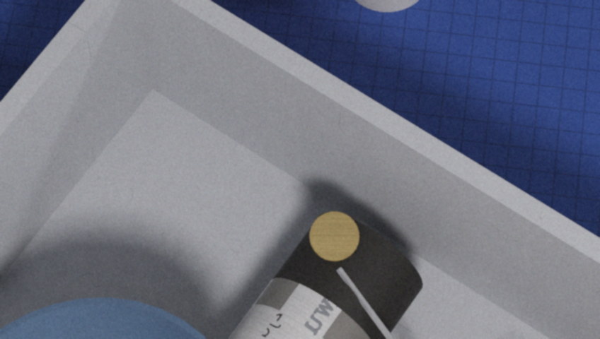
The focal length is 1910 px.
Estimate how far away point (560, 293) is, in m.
0.868
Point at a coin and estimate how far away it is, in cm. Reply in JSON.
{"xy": [334, 236], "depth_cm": 87.6}
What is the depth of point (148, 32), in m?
0.917
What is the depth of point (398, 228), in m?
0.926
